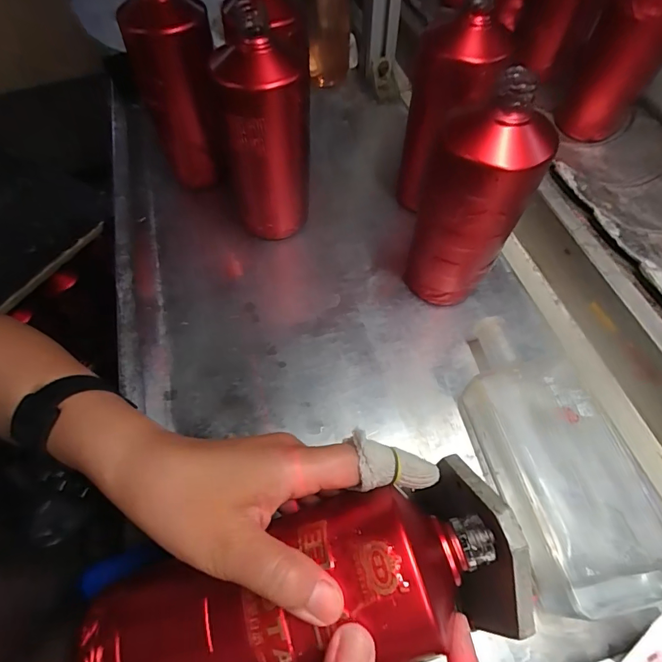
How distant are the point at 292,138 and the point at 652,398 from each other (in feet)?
1.320

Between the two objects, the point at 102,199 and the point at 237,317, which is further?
the point at 102,199

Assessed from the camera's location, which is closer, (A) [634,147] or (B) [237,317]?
(B) [237,317]

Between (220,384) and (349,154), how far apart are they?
0.375 metres

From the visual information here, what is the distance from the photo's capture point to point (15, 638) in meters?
0.217

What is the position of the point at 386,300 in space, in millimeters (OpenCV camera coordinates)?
(58, -33, 445)

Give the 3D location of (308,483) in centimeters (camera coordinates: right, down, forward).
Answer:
(-1.2, 7.6, 21.1)

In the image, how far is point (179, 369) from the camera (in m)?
0.394

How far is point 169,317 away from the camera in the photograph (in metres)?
0.425

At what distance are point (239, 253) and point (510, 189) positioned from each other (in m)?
0.295

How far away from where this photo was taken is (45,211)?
701mm

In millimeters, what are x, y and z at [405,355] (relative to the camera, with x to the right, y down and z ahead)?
(73, 24, 412)

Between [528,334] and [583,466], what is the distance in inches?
6.06

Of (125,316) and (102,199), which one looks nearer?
(125,316)

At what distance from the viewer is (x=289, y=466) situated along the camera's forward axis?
21.0 centimetres

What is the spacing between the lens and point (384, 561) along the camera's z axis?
0.640 ft

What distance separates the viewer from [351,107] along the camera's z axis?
639mm

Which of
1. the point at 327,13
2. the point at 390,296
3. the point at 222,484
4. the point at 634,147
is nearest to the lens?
the point at 222,484

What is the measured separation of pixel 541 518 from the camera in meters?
0.299

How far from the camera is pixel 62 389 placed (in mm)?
266

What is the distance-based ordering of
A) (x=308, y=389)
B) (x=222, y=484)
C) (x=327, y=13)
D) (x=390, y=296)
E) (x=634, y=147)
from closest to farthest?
1. (x=222, y=484)
2. (x=308, y=389)
3. (x=390, y=296)
4. (x=634, y=147)
5. (x=327, y=13)

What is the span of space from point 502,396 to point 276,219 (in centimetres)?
28.4

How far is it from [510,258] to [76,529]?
19.96 inches
